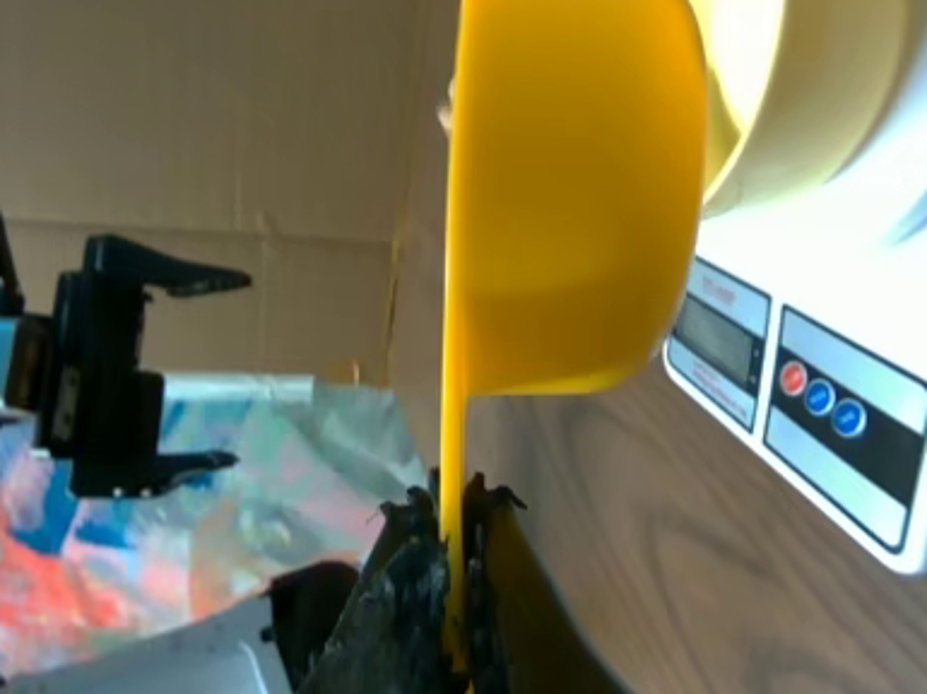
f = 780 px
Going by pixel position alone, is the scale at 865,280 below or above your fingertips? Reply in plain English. The scale at 865,280 appears above the fingertips in the 2D image.
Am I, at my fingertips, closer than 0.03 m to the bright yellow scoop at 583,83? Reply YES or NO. NO
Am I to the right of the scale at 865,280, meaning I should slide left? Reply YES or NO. NO
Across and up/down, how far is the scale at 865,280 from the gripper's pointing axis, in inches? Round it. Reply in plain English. The sideways and vertical offset from the gripper's axis to the scale at 865,280 is 5 in right and 1 in down.
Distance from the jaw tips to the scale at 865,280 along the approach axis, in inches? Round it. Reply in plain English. The gripper's remaining advance to be level with the scale at 865,280 is 6 in.
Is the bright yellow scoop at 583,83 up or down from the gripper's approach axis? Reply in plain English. For pointing at the bright yellow scoop at 583,83, the required vertical shift in gripper coordinates is up.
